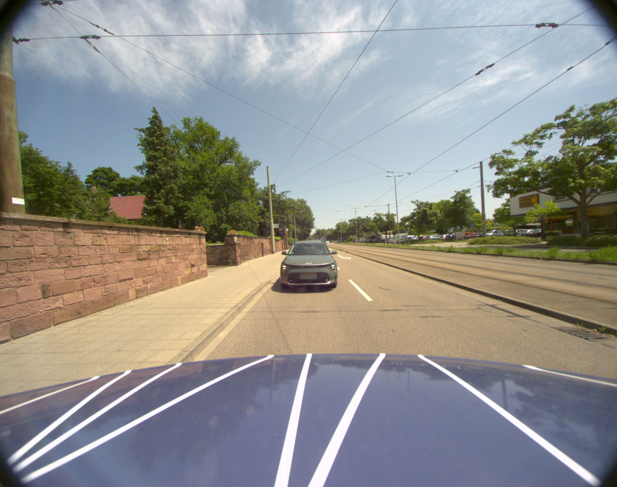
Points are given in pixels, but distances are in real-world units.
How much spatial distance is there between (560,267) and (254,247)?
18128 millimetres

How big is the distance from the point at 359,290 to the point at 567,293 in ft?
17.1

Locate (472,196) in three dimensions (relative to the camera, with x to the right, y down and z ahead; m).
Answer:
(30.77, -9.39, 40.89)

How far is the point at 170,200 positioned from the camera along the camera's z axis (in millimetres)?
15463

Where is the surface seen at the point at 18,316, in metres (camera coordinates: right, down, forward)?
(-4.57, 1.10, 3.41)

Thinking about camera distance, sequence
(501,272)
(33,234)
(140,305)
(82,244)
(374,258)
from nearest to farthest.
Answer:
(33,234), (82,244), (140,305), (501,272), (374,258)

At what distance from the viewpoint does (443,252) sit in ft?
60.9

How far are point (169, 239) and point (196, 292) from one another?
1956 millimetres

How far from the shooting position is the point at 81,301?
14.2 ft

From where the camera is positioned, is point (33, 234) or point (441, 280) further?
point (441, 280)

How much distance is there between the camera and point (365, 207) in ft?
87.7

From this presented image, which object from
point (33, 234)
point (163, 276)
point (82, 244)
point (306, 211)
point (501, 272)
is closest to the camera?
point (33, 234)

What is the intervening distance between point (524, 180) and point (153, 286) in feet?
94.0

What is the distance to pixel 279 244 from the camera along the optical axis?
32455mm

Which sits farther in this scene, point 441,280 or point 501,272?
point 501,272

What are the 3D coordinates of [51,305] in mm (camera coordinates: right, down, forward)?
(-4556, 1057, 3822)

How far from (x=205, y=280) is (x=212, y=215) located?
22976 millimetres

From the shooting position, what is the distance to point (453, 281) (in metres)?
7.68

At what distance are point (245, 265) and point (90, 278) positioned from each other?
10.7 meters

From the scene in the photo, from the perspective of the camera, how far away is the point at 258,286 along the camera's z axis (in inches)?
297

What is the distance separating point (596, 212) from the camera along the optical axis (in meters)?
23.3

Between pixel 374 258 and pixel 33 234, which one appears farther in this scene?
pixel 374 258

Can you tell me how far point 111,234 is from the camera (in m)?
5.07
